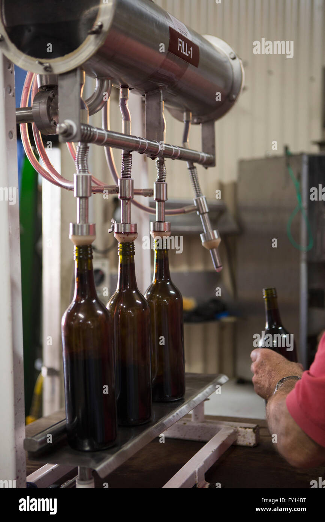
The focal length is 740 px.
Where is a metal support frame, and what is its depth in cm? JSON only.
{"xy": [210, 449], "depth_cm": 131.8}
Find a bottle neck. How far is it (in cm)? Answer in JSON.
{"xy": [84, 273], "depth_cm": 104.6}
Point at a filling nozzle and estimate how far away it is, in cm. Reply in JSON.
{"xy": [202, 204], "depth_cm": 133.4}
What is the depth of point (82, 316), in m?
1.043
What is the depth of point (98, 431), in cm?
103.5
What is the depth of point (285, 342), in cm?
146.1
